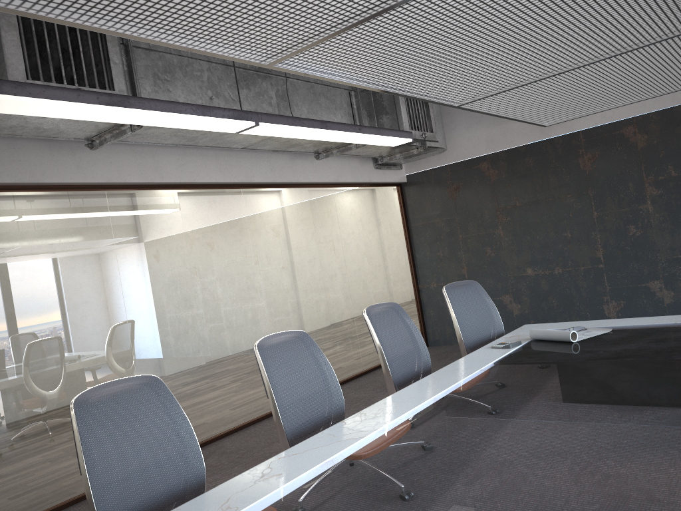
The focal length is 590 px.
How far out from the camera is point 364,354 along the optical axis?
24.6 ft

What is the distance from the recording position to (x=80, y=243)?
4.77 metres

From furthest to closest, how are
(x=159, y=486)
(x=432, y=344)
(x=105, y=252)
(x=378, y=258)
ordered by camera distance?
(x=432, y=344) > (x=378, y=258) > (x=105, y=252) > (x=159, y=486)

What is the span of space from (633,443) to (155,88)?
3728mm

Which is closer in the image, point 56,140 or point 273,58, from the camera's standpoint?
point 273,58

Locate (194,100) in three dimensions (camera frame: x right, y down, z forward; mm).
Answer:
(-1117, -1183, 4513)

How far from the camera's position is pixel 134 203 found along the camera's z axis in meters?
5.20

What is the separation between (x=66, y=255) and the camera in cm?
467

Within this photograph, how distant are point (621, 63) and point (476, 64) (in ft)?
3.39

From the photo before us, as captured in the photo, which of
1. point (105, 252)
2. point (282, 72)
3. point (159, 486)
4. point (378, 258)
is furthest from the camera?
point (378, 258)

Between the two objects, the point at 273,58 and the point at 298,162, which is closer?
the point at 273,58

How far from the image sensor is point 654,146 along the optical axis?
21.8 feet

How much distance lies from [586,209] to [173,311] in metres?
4.95

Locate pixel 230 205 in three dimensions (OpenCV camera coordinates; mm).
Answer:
(-1134, -517, 6076)

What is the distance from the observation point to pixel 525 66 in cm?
303

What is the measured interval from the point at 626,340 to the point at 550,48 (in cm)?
176

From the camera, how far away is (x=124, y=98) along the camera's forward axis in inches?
123

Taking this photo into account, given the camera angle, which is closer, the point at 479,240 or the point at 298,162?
the point at 298,162

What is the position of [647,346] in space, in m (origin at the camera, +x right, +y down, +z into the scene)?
(1.68, 0.50, 3.24)

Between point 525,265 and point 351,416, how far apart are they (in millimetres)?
5453

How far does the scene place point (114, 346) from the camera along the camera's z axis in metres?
4.88

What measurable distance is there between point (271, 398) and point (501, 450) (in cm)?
119

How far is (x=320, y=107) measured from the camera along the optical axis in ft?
18.8
